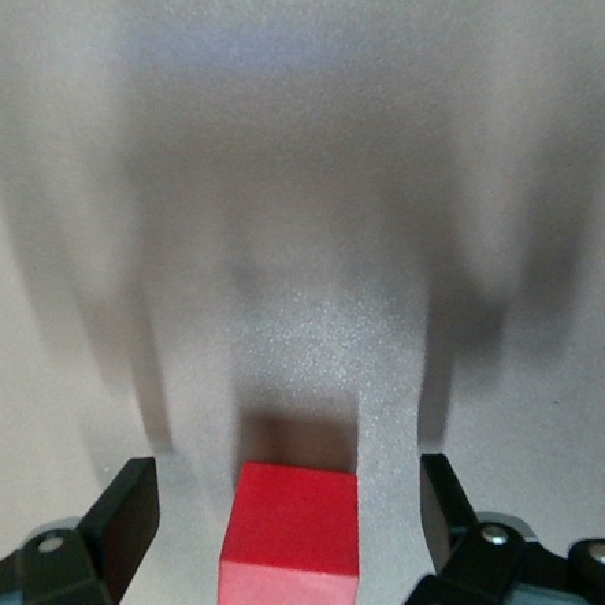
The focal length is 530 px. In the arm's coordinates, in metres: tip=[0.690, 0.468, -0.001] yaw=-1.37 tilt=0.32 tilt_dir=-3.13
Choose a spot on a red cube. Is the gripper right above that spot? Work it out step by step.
Red cube: at (294, 541)
Going straight down, the gripper lands at: (288, 471)
Offset right in the picture ≈ 0.005 m
Offset up in the picture ≈ 0.003 m
Picture right, in the arm's axes = (cos(yaw), sin(yaw)) = (cos(-1.37), sin(-1.37)) = (0.199, -0.980)
Picture up, in the arm's axes = (-sin(yaw), cos(yaw)) = (0.980, 0.199)
Move = offset right × picture right + offset up × picture up = 0.005 × (0.199, -0.980) + 0.003 × (0.980, 0.199) = (0.004, -0.004) m
New position = tip + move = (0.690, 0.468) + (0.004, -0.004) = (0.694, 0.464) m
Length of the move = √(0.004² + (-0.004)²) = 0.006 m
Lined up (within 0.02 m)? 0.006 < 0.02, so yes
